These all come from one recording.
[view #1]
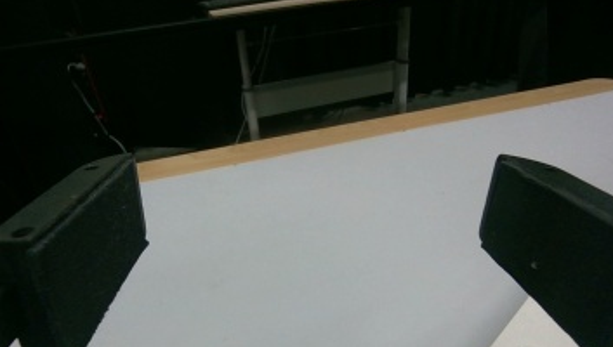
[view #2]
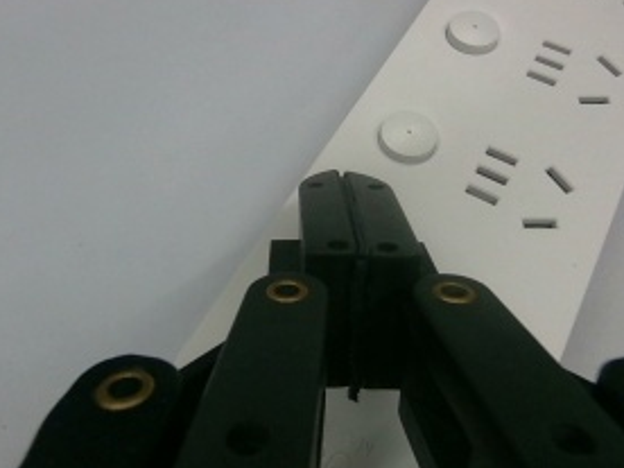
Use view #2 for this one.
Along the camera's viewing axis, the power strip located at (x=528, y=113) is 128mm out.
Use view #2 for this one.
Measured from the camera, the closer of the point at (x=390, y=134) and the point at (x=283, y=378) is the point at (x=283, y=378).
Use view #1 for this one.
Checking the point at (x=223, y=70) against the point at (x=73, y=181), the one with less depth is the point at (x=73, y=181).
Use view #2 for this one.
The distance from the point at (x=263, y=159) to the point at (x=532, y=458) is 123mm.
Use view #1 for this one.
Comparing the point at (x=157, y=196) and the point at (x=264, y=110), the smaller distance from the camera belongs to the point at (x=157, y=196).
